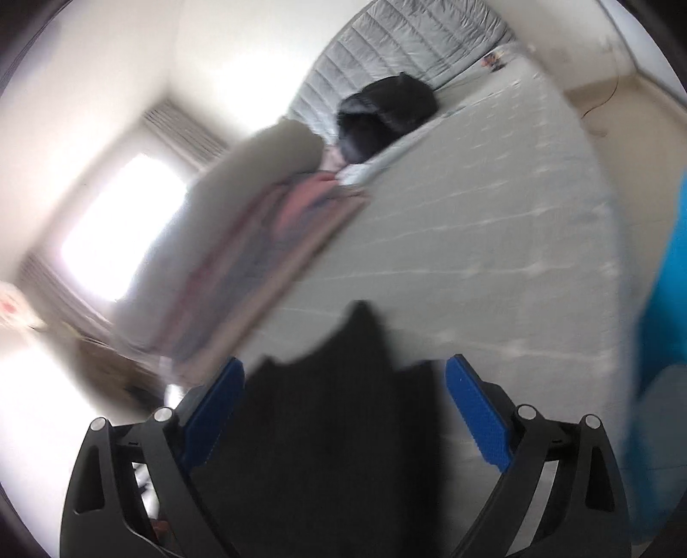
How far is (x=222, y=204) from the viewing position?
0.600m

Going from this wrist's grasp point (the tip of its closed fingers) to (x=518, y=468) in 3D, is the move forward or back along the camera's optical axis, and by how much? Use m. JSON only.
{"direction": "back", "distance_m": 0.085}

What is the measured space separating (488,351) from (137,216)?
310.4cm

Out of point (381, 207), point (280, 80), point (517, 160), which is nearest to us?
point (517, 160)

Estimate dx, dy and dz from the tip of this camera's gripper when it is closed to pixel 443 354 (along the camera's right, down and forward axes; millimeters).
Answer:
(82, 19, 81)

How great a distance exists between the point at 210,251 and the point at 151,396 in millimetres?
1911

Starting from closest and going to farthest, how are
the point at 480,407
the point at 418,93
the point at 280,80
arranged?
the point at 480,407
the point at 418,93
the point at 280,80

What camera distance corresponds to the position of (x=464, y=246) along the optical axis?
0.281 m

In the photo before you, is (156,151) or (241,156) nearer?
(241,156)

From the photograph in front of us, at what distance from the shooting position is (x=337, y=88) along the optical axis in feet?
4.624

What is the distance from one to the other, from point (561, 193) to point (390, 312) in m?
0.246

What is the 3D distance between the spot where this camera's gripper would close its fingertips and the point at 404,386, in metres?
0.108

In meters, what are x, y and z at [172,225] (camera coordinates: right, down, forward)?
(-0.461, -0.167, 0.581)

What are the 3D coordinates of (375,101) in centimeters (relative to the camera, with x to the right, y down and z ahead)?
(11.6, -74.3, 85.7)

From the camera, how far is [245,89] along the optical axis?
1750mm

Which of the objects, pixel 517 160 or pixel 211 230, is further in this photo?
pixel 211 230

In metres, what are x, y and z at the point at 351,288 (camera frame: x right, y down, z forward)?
(0.010, 0.000, 0.435)

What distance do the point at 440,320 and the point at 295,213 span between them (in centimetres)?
50.6

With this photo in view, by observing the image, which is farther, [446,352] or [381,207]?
[381,207]

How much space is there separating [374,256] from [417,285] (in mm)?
159

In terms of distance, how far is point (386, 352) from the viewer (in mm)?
266

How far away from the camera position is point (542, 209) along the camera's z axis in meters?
0.212

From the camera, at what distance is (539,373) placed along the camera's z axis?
133mm

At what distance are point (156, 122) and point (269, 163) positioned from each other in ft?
9.888

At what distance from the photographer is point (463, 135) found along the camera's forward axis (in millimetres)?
505

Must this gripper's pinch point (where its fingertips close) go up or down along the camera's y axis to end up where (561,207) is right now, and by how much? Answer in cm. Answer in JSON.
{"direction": "up", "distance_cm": 11.7}

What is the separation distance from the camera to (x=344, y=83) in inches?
53.38
